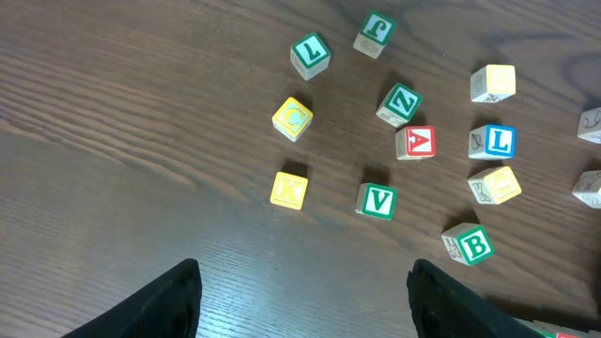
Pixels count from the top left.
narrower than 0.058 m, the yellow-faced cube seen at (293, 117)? Yes
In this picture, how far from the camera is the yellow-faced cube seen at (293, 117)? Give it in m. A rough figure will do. It's roughly 0.30 m from the lens.
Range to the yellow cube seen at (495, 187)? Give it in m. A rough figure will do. 0.30 m.
